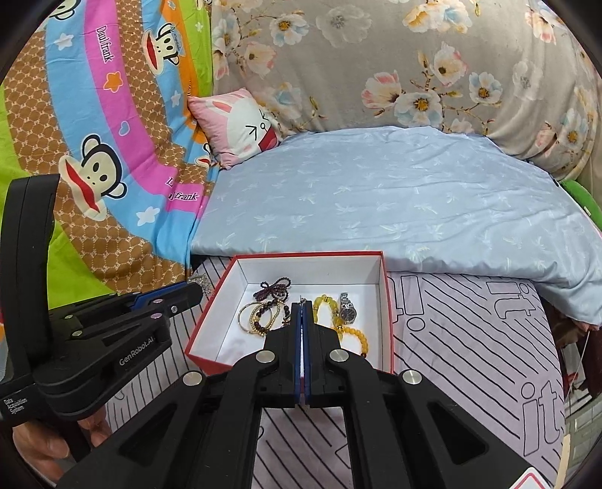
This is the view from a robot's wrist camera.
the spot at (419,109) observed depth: 77.4 cm
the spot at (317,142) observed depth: 88.8 cm
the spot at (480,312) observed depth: 26.1 cm
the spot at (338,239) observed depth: 39.6 cm
